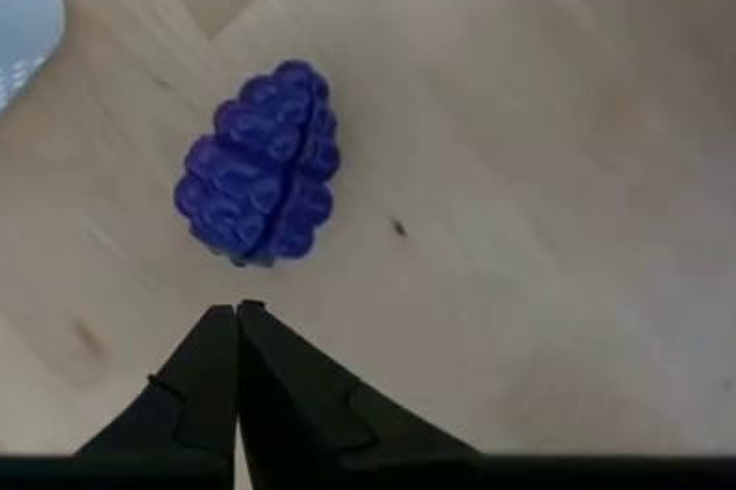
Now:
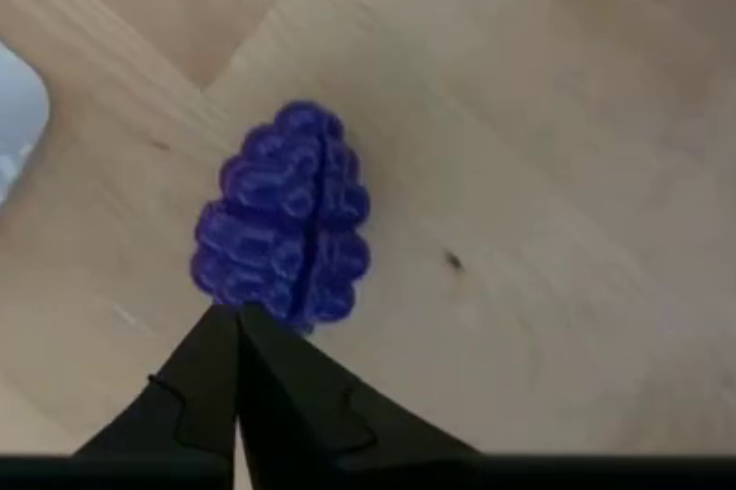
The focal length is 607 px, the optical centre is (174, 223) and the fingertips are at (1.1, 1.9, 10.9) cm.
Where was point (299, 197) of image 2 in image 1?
[283, 142]
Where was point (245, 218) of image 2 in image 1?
[234, 152]
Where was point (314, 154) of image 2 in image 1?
[303, 107]
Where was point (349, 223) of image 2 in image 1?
[320, 175]
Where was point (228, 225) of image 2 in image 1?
[217, 156]
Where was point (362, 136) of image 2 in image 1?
[343, 103]
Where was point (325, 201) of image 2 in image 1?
[305, 149]
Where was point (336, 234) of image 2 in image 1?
[309, 181]
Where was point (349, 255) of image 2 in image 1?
[316, 202]
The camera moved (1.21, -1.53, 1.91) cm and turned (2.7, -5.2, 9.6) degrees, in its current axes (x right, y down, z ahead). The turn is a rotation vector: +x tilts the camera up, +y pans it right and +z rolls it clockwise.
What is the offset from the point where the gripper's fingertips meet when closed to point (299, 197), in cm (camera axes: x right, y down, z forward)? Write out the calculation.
In image 1: (283, 142)
Lens distortion: small
Corrected for the turn = (283, 142) rotated by (-2.7, 5.2, -9.6) degrees = (327, 148)
Shift in y = 148 - 197 = -49 px
Pixels from centre = 148 - 223 = -75 px
Depth = (focal length × move down - pixels from centre × move ahead) / shift = (607 × (-1.53) - (-75) × 1.91) / (-49) = (-928.71 - (-143.25)) / (-49) = -785.46 / (-49) = 16.0 cm
Right of the camera = (x - centre x) × depth / focal length = (299 - 174) × 16.0 / 607 = 3.3 cm
Down from the camera = (y - centre y) × depth / focal length = (197 - 223) × 16.0 / 607 = -0.7 cm
From the fingertips = (right, down, depth) - fingertips = (3.3, -0.7, 16.0) - (1.1, 1.9, 10.9) = (2.2, -2.6, 5.1) cm
Between the fingers? no
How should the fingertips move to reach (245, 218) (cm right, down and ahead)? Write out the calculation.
In image 1: (234, 152)
Lens distortion: small
Corrected for the turn = (234, 152) rotated by (-2.7, 5.2, -9.6) degrees = (279, 166)
Shift in y = 166 - 218 = -52 px
Pixels from centre = 166 - 223 = -57 px
Depth = (focal length × move down - pixels from centre × move ahead) / shift = (607 × (-1.53) - (-57) × 1.91) / (-52) = (-928.71 - (-108.87)) / (-52) = -819.84 / (-52) = 15.8 cm
Right of the camera = (x - centre x) × depth / focal length = (245 - 174) × 15.8 / 607 = 1.8 cm
Down from the camera = (y - centre y) × depth / focal length = (218 - 223) × 15.8 / 607 = -0.1 cm
From the fingertips = (right, down, depth) - fingertips = (1.8, -0.1, 15.8) - (1.1, 1.9, 10.9) = (0.7, -2.0, 4.9) cm
Between the fingers? no
